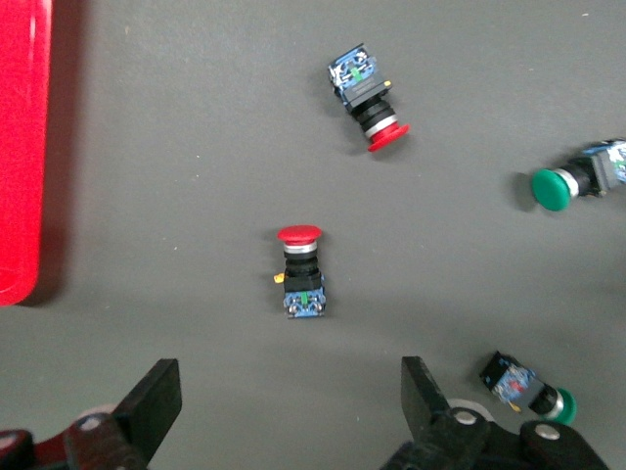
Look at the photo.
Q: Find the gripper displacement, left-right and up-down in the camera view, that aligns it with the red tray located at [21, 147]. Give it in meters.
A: The offset is 0.245 m to the left and 0.127 m up.
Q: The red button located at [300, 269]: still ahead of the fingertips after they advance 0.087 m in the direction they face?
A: Yes
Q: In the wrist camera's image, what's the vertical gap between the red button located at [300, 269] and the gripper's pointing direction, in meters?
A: Estimate: 0.022 m up.
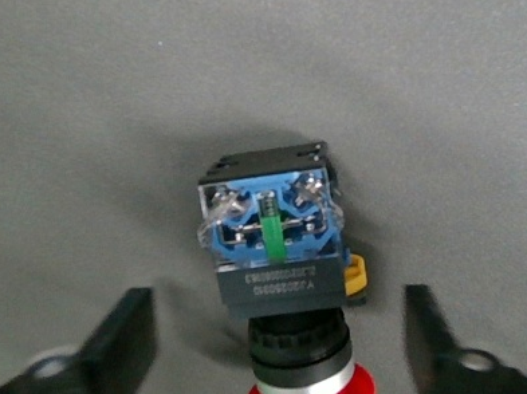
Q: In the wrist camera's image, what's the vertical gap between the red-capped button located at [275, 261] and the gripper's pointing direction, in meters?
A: Estimate: 0.032 m up.
